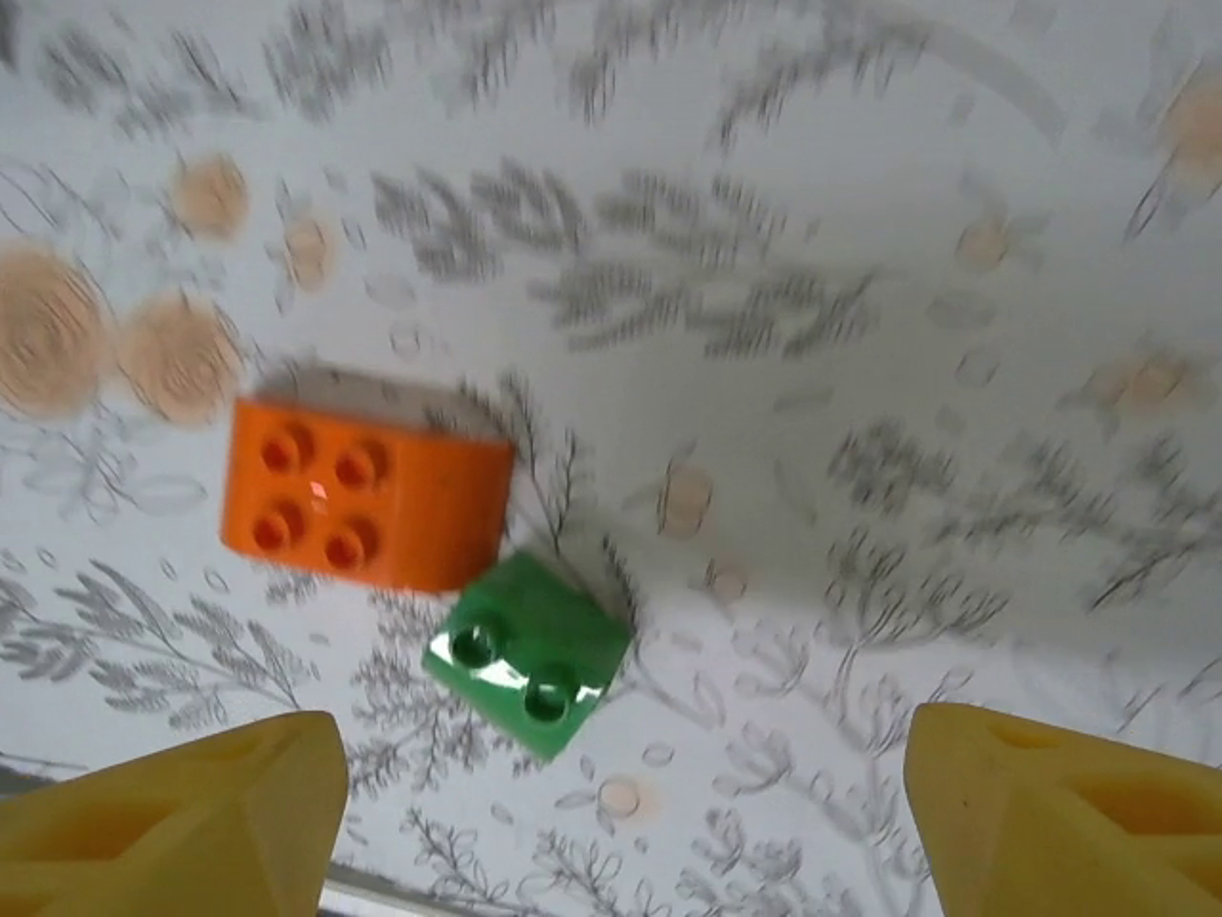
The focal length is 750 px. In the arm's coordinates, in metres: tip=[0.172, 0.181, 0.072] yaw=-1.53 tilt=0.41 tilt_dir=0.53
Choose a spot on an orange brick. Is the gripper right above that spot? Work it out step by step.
Orange brick: at (363, 495)
Where the gripper would land: (682, 602)
Gap right in the image ≈ -0.061 m
Gap up in the image ≈ 0.026 m
Image right, in the arm's axes = (cos(yaw), sin(yaw)) = (cos(-1.53), sin(-1.53)) = (0.041, -0.999)
Image up, in the arm's axes = (-sin(yaw), cos(yaw)) = (0.999, 0.041)
Move = gap right * image right + gap up * image up = -0.061 * (0.041, -0.999) + 0.026 * (0.999, 0.041) = (0.023, 0.062) m
Goal = tip + move = (0.172, 0.181) + (0.023, 0.062) = (0.195, 0.243) m
Length of the move = sqrt(0.023^2 + 0.062^2) = 0.066 m
Lined up (within 0.02 m)? 0.066 >= 0.02, so no
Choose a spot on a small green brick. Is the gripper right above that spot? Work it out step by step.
Small green brick: at (524, 654)
Where the gripper would land: (682, 602)
Gap right in the image ≈ -0.025 m
Gap up in the image ≈ -0.002 m
Image right, in the arm's axes = (cos(yaw), sin(yaw)) = (cos(-1.53), sin(-1.53)) = (0.041, -0.999)
Image up, in the arm's axes = (-sin(yaw), cos(yaw)) = (0.999, 0.041)
Move = gap right * image right + gap up * image up = -0.025 * (0.041, -0.999) + (-0.002) * (0.999, 0.041) = (-0.003, 0.025) m
Goal = tip + move = (0.172, 0.181) + (-0.003, 0.025) = (0.169, 0.206) m
Length of the move = sqrt((-0.003)^2 + 0.025^2) = 0.025 m
Lined up (within 0.02 m)? 0.025 >= 0.02, so no
